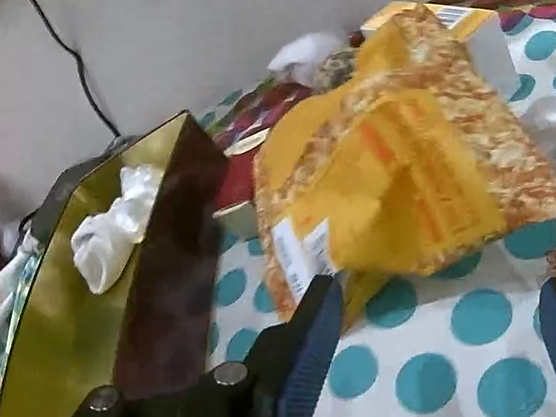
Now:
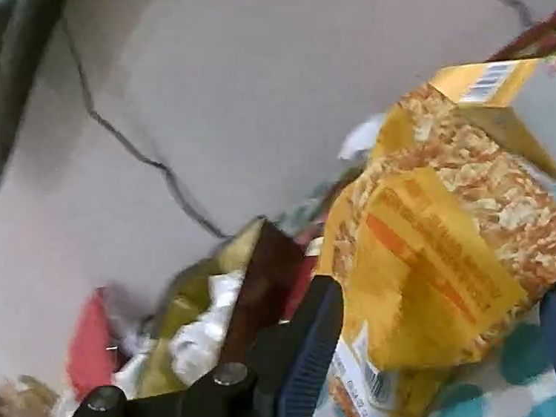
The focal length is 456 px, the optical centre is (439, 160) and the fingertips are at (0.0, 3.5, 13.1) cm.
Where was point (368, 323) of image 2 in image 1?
[330, 221]
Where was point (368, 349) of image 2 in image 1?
[327, 247]
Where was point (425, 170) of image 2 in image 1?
[426, 93]
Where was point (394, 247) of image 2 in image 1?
[382, 157]
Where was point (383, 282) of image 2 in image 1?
[359, 186]
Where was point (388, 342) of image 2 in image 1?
[353, 244]
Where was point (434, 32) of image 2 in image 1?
out of view
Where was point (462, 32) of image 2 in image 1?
out of view
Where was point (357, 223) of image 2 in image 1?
[345, 126]
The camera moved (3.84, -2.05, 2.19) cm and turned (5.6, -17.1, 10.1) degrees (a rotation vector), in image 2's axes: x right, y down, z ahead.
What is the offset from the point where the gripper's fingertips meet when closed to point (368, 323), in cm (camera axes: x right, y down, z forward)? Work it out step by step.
Match in image 1: (330, 221)
Lens distortion: small
Without the rotation = (330, 221) rotated by (-5.6, 17.1, -10.1) degrees = (483, 272)
Shift in x = 483 - 368 = 115 px
Pixels from centre = 483 - 439 = 44 px
Depth = (focal length · move right - pixels from centre · move ahead) / shift = (456 · 3.84 - 44 · 2.19) / 115 = (1751.04 - 96.36) / 115 = 1654.68 / 115 = 14.4 cm
Right of the camera ≈ -2.3 cm
Down from the camera ≈ 5.4 cm
From the fingertips = (right, down, depth) - fingertips = (-2.3, 5.4, 14.4) - (0.0, 3.5, 13.1) = (-2.3, 1.9, 1.3) cm
If I closed now, would that point be between the fingertips? no
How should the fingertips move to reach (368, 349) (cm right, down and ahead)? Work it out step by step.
Match in image 1: (327, 247)
Lens distortion: large, but it has little effect on this depth
Without the rotation = (327, 247) rotated by (-5.6, 17.1, -10.1) degrees = (485, 298)
Shift in x = 485 - 368 = 117 px
Pixels from centre = 485 - 439 = 46 px
Depth = (focal length · move right - pixels from centre · move ahead) / shift = (456 · 3.84 - 46 · 2.19) / 117 = (1751.04 - 100.74) / 117 = 1650.3 / 117 = 14.1 cm
Right of the camera ≈ -2.4 cm
Down from the camera ≈ 6.3 cm
From the fingertips = (right, down, depth) - fingertips = (-2.4, 6.3, 14.1) - (0.0, 3.5, 13.1) = (-2.4, 2.8, 1.0) cm
If I closed now, would that point be between the fingertips? no
